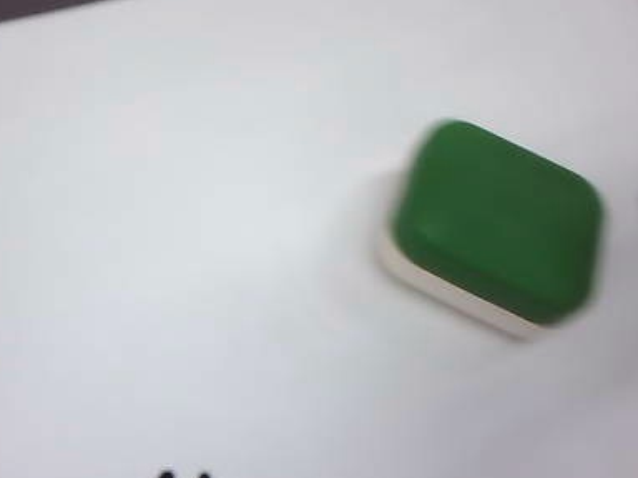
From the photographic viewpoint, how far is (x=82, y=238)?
0.37 metres

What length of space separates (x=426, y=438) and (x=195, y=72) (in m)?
0.24

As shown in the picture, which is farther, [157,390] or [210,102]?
[210,102]

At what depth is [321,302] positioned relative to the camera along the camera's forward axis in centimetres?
39.0

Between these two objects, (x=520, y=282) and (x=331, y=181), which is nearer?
(x=520, y=282)

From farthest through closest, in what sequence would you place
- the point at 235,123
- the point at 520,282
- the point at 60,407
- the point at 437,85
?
the point at 437,85
the point at 235,123
the point at 520,282
the point at 60,407

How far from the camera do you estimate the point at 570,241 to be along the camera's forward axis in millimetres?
388

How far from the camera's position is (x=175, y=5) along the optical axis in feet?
1.48

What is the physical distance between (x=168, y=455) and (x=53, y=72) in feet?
0.71

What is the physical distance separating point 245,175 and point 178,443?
0.15 meters

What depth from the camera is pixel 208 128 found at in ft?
1.37

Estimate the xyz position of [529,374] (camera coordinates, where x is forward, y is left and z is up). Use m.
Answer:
(0.407, -0.108, -0.070)

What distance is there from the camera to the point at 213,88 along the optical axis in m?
0.43

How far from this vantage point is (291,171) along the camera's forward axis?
1.383 feet

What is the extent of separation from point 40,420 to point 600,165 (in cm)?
36.6

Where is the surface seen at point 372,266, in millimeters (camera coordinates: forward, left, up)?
(409, -29, -15)

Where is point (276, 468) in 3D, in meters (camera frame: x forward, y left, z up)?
(0.345, 0.019, -0.103)

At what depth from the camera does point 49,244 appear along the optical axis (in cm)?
35.9

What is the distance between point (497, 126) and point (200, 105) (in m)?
0.19

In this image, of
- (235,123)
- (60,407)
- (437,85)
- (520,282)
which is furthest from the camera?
(437,85)

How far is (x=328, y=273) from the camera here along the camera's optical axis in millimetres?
398

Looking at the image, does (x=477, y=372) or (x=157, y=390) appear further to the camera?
(x=477, y=372)

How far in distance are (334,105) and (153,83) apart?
0.358ft
